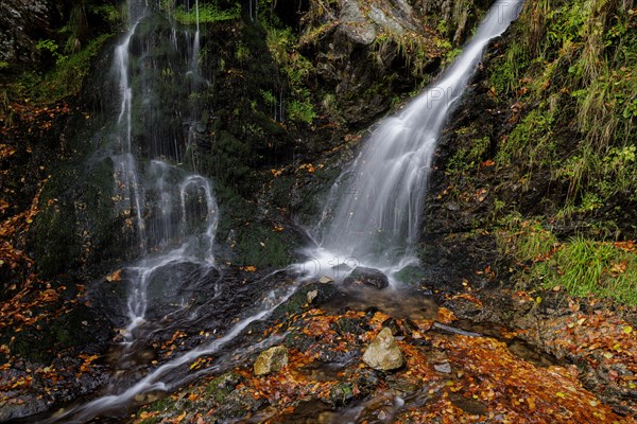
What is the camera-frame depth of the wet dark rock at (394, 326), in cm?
531.2
